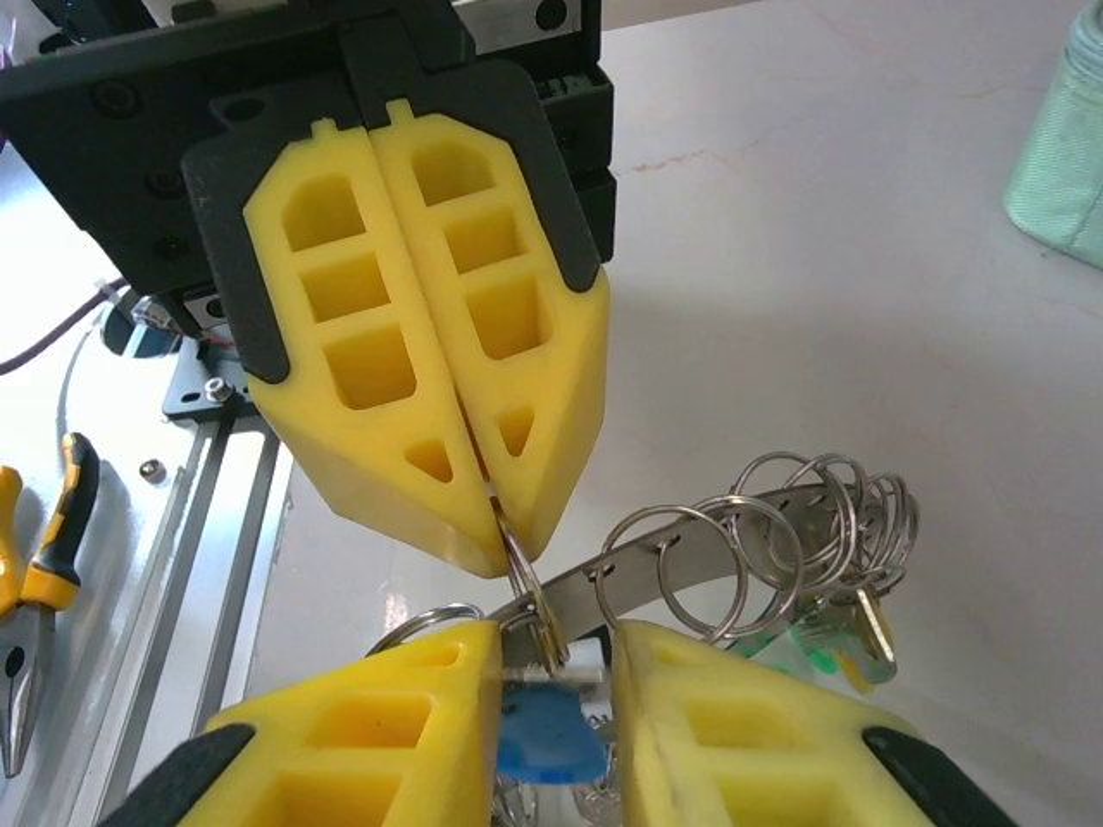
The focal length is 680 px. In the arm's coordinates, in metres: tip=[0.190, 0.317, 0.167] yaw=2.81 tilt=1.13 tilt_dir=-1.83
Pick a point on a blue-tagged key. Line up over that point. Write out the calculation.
Blue-tagged key: at (548, 746)
Where the gripper would land: (624, 814)
Gap right in the picture ≈ -0.005 m
Gap up in the picture ≈ -0.006 m (measured in the arm's xy plane; from this camera angle, the point appears above the landing spot)
Picture right, in the arm's axes = (cos(yaw), sin(yaw)) = (cos(2.81), sin(2.81)) = (-0.946, 0.326)
Picture up, in the arm's axes = (-sin(yaw), cos(yaw)) = (-0.326, -0.946)
Move = gap right × picture right + gap up × picture up = -0.005 × (-0.946, 0.326) + (-0.006) × (-0.326, -0.946) = (0.007, 0.004) m
Target = tip + move = (0.190, 0.317) + (0.007, 0.004) = (0.197, 0.321) m
Length of the move = √(0.007² + 0.004²) = 0.008 m
Lined up before the move (within 0.02 m)? 0.008 < 0.02, so yes
